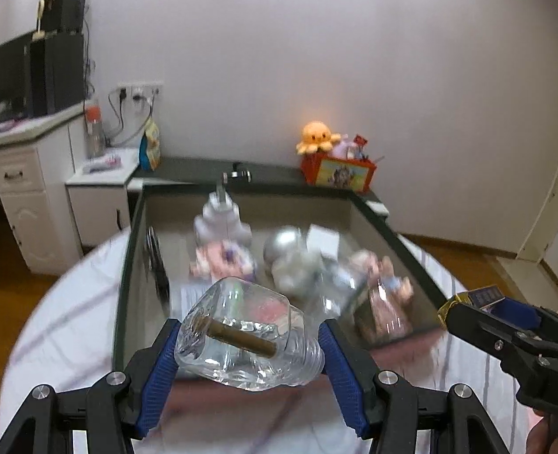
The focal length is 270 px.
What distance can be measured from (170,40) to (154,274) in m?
1.245

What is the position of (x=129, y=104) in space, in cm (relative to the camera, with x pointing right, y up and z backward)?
(-70.5, 62.4, -110.0)

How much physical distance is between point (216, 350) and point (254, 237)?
0.784ft

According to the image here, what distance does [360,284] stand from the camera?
8.60 inches

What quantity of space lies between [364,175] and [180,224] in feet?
3.735

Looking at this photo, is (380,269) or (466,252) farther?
(466,252)

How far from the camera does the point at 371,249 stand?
13.20 inches

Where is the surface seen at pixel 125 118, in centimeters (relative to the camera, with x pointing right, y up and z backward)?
(-74.0, 56.3, -113.3)

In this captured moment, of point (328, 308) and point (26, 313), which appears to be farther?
point (26, 313)

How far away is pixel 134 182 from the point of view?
3.351 feet

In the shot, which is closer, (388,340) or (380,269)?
(388,340)

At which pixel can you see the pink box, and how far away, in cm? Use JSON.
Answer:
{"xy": [131, 272], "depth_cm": 19.4}

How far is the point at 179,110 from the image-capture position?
1188 mm

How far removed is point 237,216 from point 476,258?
8.228 feet

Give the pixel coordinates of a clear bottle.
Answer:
[246, 339]

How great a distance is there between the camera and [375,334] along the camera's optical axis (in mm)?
209

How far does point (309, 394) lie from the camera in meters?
0.182

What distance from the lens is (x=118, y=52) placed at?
3.110 feet

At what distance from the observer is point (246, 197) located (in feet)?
1.104
